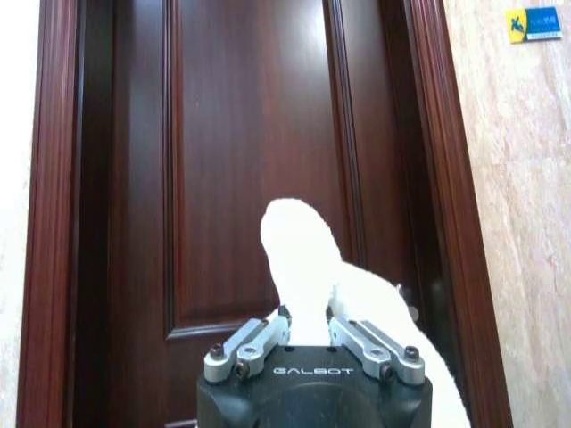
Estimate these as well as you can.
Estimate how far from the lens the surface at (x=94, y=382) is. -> 54 cm
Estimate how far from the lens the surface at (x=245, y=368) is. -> 13 cm
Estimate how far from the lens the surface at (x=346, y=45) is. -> 73 cm
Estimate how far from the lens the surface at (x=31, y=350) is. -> 49 cm
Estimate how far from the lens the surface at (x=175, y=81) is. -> 70 cm
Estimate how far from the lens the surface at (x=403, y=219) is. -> 67 cm
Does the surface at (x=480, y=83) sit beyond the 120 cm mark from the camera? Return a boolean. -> false
